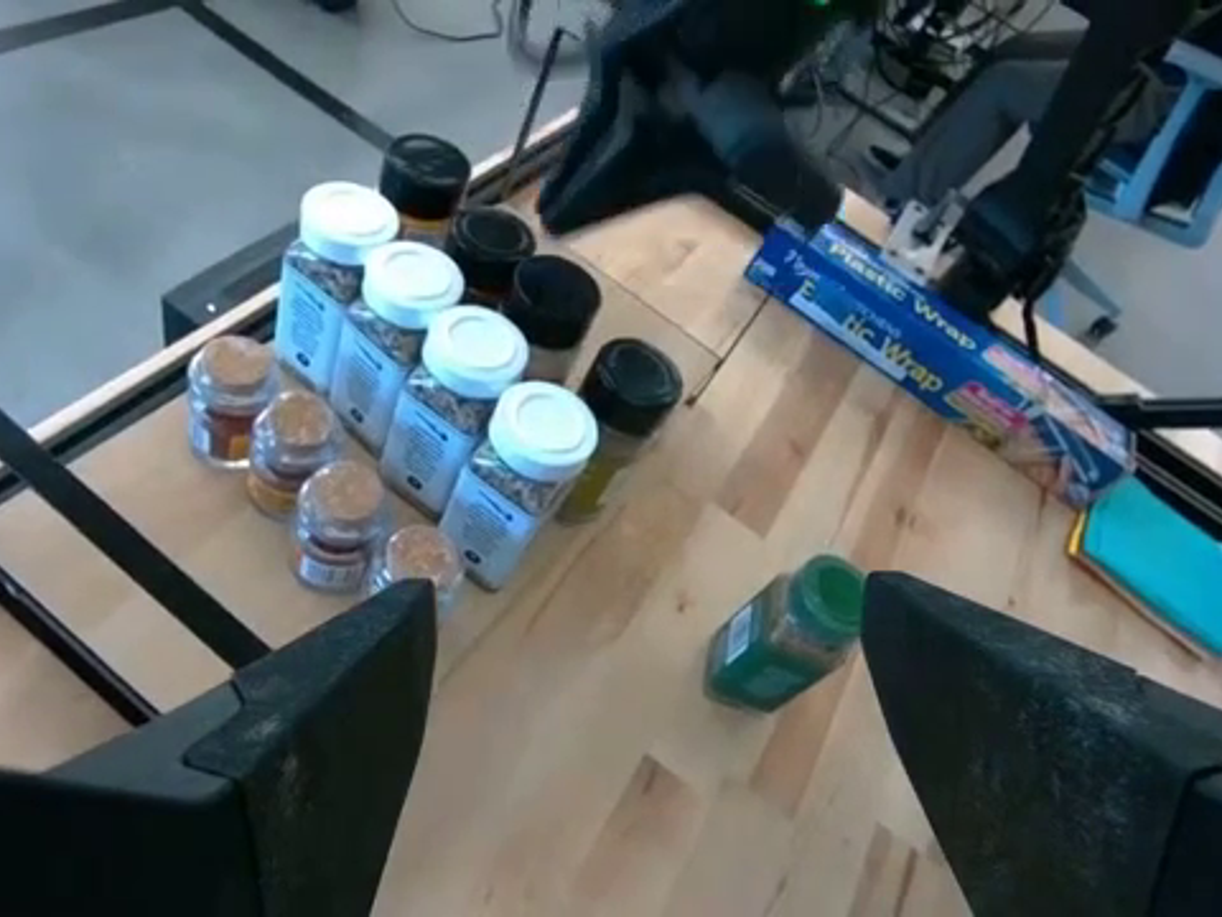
From the camera's view, does the green-lidded jar located at (790, 638) sit to the right or to the left of the white-topped jar located at (347, 217)?
right
Is the green-lidded jar located at (790, 638) small enough across to fit between gripper fingers set to 2 centimetres? (Y/N)
N
For reaching the white-topped jar located at (347, 217), does the green-lidded jar located at (790, 638) go up or down in the picture?
up
